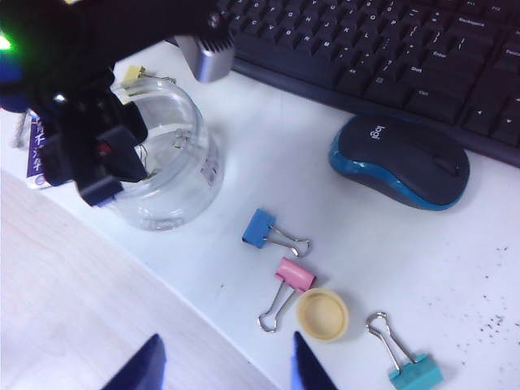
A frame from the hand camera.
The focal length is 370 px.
Query: Should the jaws be shifted right to match up with the round yellowish cap?
Result: Yes
Query: how much further forward from the gripper tips to the blue binder clip at <261, 225>
(Unit: mm) Reply in plain English.
Result: About 158 millimetres.
Query: Tell me the along-axis distance from the gripper's tips to the round yellowish cap. (Unit: mm) Reply in plain English.
Result: 105 millimetres more.
Query: Compute the distance along the gripper's forward axis from the finger tips to the pink binder clip at <291, 274>. (Unit: mm) Reply in plain English.
Result: Around 125 millimetres to go.
Query: distance left right from fingers to the pink binder clip at <291, 274> (mm)? Reply in plain English.
Result: Roughly 24 millimetres right.
